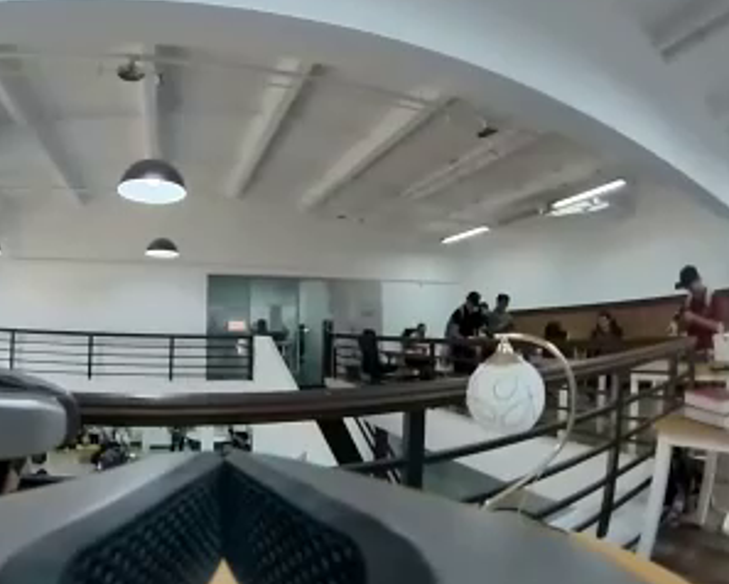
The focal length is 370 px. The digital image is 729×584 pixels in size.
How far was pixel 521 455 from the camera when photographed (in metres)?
3.57

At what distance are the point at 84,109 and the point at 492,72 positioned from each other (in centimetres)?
389.4

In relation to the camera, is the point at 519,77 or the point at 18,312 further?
the point at 18,312

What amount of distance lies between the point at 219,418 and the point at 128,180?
1.98 m

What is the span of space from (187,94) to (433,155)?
3.31 meters

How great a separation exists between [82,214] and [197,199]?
1.99 m

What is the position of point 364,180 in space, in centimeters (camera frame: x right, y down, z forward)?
(5.1, -173.1, 579.6)

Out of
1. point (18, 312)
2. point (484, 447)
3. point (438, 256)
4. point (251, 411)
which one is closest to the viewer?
point (251, 411)

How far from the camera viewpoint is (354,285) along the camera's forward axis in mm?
6720

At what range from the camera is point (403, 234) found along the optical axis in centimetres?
713.6

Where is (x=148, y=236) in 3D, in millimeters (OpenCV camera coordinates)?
(-3398, -901, 5172)

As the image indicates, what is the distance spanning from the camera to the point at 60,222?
4.52 m

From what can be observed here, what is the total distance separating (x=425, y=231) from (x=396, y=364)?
102.42 inches

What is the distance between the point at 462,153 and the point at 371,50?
4.17 metres

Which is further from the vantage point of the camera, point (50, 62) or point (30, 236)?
point (30, 236)

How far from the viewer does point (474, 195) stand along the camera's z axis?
6.38m

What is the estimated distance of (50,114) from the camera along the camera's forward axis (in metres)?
2.75

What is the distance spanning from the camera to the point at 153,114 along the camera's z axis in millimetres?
3129

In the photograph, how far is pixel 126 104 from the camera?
304.9 centimetres

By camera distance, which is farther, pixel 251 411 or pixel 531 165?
pixel 531 165

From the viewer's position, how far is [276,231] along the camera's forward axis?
609.8 cm

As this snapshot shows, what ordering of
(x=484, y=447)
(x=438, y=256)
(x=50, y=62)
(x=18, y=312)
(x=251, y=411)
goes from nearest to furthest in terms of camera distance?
(x=251, y=411) → (x=484, y=447) → (x=50, y=62) → (x=18, y=312) → (x=438, y=256)

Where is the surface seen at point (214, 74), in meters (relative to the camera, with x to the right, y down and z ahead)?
(-1.343, -2.185, 3.112)
